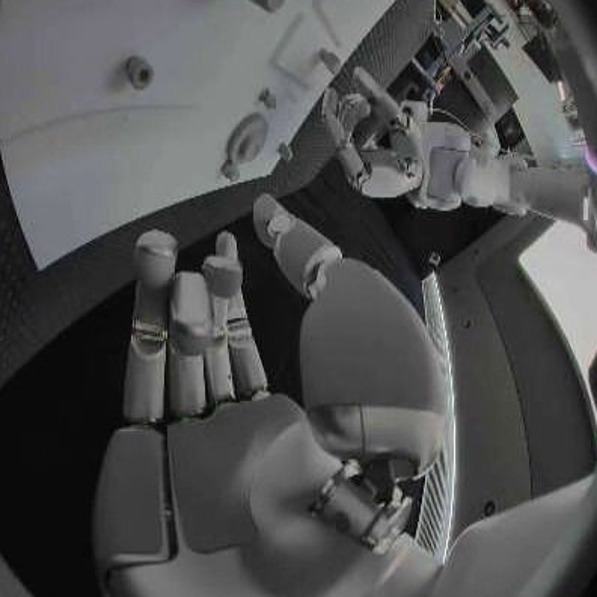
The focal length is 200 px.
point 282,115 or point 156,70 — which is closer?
point 156,70

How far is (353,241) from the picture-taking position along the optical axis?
1782mm

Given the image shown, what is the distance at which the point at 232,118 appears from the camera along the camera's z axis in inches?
6.74

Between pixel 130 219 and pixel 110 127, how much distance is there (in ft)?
0.312

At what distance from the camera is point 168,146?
131 mm

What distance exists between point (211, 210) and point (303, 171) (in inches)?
14.59

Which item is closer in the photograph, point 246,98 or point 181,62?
point 181,62

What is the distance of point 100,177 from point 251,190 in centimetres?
31.0

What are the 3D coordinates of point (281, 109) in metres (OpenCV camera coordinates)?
(-0.017, -0.203, 0.225)

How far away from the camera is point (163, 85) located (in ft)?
0.256

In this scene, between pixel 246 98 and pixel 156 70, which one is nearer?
pixel 156 70

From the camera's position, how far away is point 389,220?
2579 mm

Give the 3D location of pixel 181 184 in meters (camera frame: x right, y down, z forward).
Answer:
(-0.128, -0.101, 0.185)

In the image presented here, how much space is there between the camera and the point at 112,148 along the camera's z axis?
8.4cm

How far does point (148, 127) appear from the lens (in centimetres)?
10.0

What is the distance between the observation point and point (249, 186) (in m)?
0.354

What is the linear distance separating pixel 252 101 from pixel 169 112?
0.331ft

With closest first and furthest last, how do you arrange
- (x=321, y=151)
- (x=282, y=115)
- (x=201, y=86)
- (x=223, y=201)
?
1. (x=201, y=86)
2. (x=282, y=115)
3. (x=223, y=201)
4. (x=321, y=151)

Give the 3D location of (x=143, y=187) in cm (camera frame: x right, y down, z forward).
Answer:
(-14.1, -8.1, 14.0)

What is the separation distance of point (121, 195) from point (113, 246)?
0.065m

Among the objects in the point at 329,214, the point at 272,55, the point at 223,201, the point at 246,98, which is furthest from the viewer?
the point at 329,214

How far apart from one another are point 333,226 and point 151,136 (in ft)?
5.323

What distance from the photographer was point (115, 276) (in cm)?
18.9
